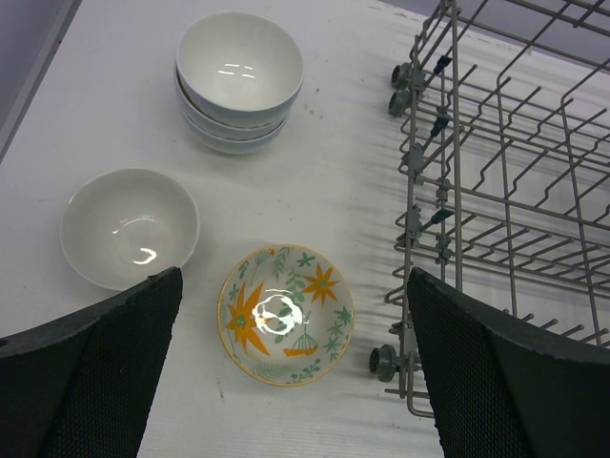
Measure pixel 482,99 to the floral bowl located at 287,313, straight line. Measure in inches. 17.1 in.
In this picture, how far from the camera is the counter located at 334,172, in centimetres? 45.5 cm.
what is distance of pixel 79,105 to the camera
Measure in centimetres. 41.1 cm.
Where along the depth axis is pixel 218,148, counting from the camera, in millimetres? 387 mm.
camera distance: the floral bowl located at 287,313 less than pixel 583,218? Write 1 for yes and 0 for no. 1
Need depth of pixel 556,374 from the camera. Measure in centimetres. 6.2 cm.
